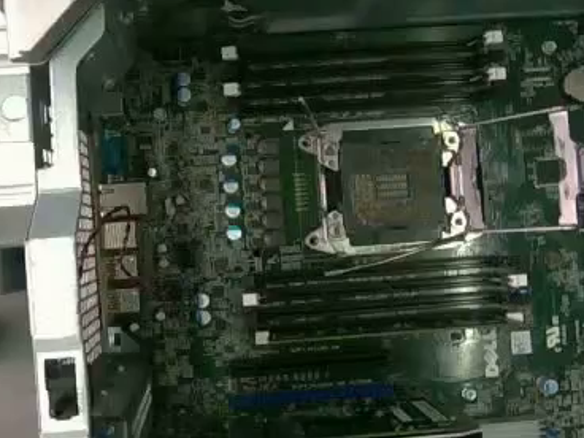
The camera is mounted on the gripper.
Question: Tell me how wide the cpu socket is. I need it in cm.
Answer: About 9.0 centimetres.

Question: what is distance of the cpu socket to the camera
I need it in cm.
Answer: About 35.9 centimetres.

